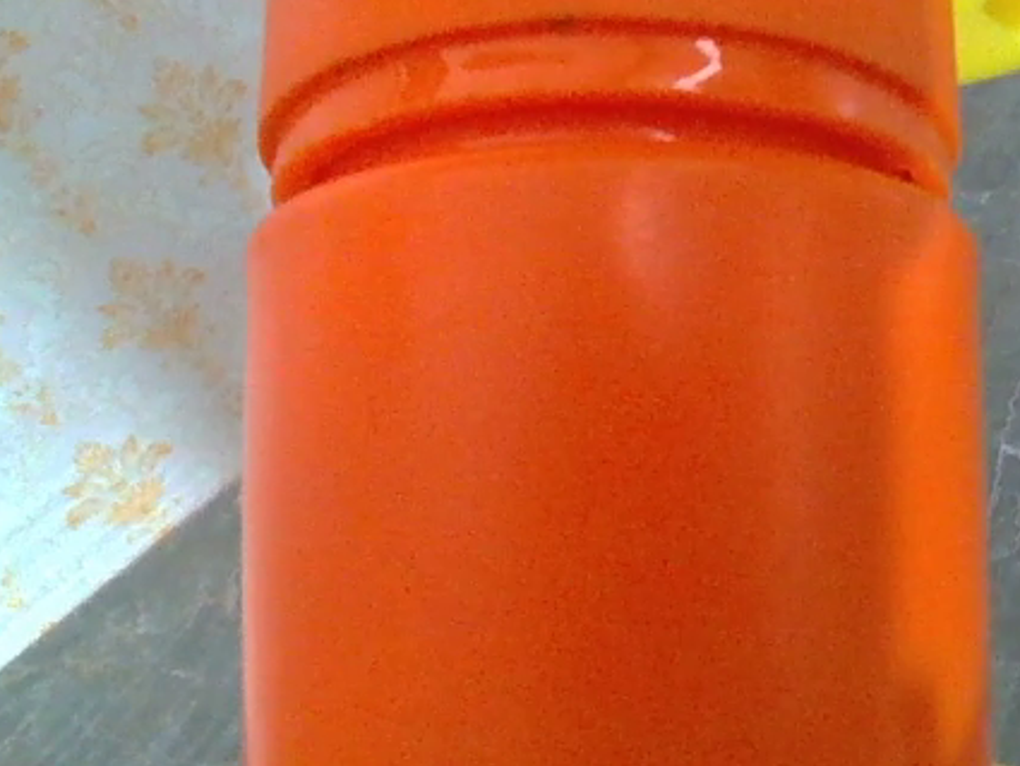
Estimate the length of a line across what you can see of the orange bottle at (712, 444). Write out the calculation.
Physical span ~ 4.7 cm
Edges: (246, 444), (980, 444)
Span in the image = 980 - 246 = 734 px
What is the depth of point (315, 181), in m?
0.061
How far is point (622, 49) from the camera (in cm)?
5.1
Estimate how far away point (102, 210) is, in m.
0.441
